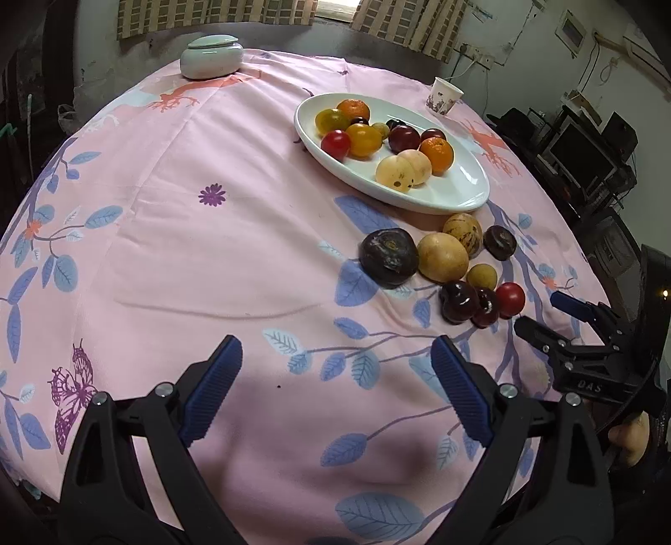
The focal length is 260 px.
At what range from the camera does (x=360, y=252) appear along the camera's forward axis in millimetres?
204

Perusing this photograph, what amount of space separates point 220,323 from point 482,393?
14.3cm

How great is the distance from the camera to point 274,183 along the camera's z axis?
0.228 meters

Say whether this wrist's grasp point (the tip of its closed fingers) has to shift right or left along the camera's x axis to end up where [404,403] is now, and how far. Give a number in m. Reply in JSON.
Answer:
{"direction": "right", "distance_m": 0.043}

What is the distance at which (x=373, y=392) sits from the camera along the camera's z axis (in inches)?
5.56

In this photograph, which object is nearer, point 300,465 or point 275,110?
point 300,465

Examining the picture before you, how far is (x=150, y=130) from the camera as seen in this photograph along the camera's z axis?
236 mm

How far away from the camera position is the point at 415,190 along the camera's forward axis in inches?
10.37

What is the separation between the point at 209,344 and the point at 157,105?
396 millimetres

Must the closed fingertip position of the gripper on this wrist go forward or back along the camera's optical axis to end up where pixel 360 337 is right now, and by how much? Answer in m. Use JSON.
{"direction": "forward", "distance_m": 0.031}

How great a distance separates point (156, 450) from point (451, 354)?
4.20 inches

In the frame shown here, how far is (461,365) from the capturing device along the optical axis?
3.30 inches

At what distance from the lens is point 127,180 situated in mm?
184

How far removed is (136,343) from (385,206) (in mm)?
235

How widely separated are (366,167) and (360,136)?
0.035 meters

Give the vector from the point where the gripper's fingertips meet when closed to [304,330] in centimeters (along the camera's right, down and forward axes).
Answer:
(-1.9, 0.6, 2.6)

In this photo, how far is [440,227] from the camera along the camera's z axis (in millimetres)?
250

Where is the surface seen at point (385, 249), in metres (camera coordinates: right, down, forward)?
(0.036, -0.012, 0.183)

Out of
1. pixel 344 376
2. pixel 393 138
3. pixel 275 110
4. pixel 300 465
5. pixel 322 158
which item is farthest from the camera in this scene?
pixel 275 110

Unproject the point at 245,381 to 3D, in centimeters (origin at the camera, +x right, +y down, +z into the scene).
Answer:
(-5.1, 6.6, 12.9)

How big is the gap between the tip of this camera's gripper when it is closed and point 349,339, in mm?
33

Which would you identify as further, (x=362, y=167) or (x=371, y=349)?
(x=362, y=167)

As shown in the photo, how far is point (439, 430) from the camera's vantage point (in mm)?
127

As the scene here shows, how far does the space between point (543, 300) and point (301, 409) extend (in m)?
0.286

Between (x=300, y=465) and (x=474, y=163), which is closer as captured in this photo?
(x=300, y=465)

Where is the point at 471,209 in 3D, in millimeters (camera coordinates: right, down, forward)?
(135, -56, 227)

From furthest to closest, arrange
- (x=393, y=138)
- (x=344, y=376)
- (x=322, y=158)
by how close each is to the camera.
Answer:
(x=393, y=138)
(x=322, y=158)
(x=344, y=376)
